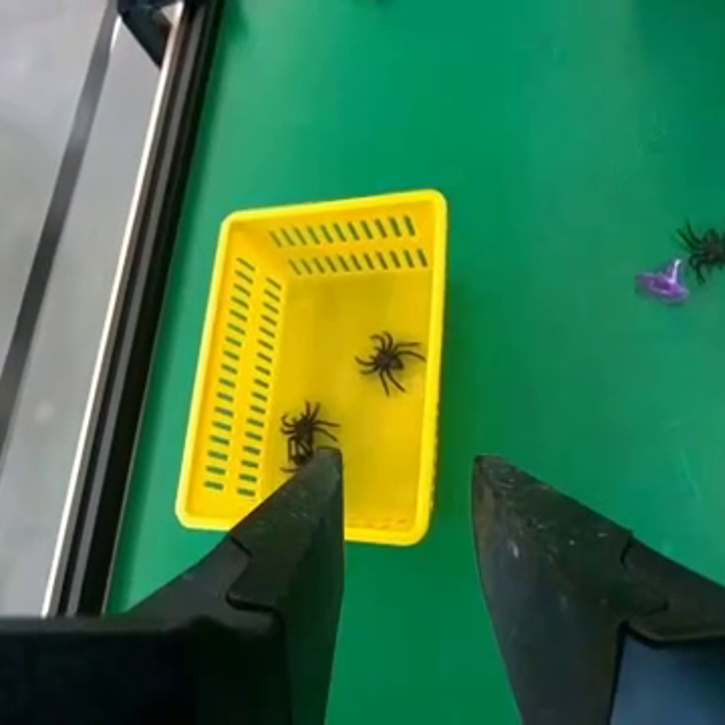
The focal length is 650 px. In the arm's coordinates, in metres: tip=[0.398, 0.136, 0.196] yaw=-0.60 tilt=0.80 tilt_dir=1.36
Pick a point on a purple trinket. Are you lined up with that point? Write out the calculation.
Purple trinket: at (659, 284)
Spot straight below the gripper: (543, 569)
Error right in the image ≈ 0.065 m
Error up in the image ≈ 0.122 m
Image right, in the arm's axes = (cos(yaw), sin(yaw)) = (cos(-0.60), sin(-0.60)) = (0.825, -0.565)
Image up, in the arm's axes = (-sin(yaw), cos(yaw)) = (0.565, 0.825)
Move = error right × image right + error up × image up = 0.065 × (0.825, -0.565) + 0.122 × (0.565, 0.825) = (0.123, 0.064) m
Goal = tip + move = (0.398, 0.136) + (0.123, 0.064) = (0.521, 0.200) m
Distance to move = √(0.123² + 0.064²) = 0.139 m
Lined up (within 0.02 m)? 0.139 ≥ 0.02, so no
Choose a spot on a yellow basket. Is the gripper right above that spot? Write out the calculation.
Yellow basket: at (329, 278)
Spot straight below the gripper: (543, 569)
Error right in the image ≈ -0.096 m
Error up in the image ≈ 0.153 m
Image right, in the arm's axes = (cos(yaw), sin(yaw)) = (cos(-0.60), sin(-0.60)) = (0.825, -0.565)
Image up, in the arm's axes = (-sin(yaw), cos(yaw)) = (0.565, 0.825)
Move = error right × image right + error up × image up = -0.096 × (0.825, -0.565) + 0.153 × (0.565, 0.825) = (0.007, 0.180) m
Goal = tip + move = (0.398, 0.136) + (0.007, 0.180) = (0.405, 0.316) m
Distance to move = √(0.007² + 0.180²) = 0.180 m
Lined up (within 0.02 m)? 0.180 ≥ 0.02, so no
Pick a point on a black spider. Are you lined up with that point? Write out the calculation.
Black spider: at (381, 363)
Spot straight below the gripper: (543, 569)
Error right in the image ≈ -0.067 m
Error up in the image ≈ 0.100 m
Image right, in the arm's axes = (cos(yaw), sin(yaw)) = (cos(-0.60), sin(-0.60)) = (0.825, -0.565)
Image up, in the arm's axes = (-sin(yaw), cos(yaw)) = (0.565, 0.825)
Move = error right × image right + error up × image up = -0.067 × (0.825, -0.565) + 0.100 × (0.565, 0.825) = (0.001, 0.120) m
Goal = tip + move = (0.398, 0.136) + (0.001, 0.120) = (0.399, 0.256) m
Distance to move = √(0.001² + 0.120²) = 0.120 m
Lined up (within 0.02 m)? 0.120 ≥ 0.02, so no
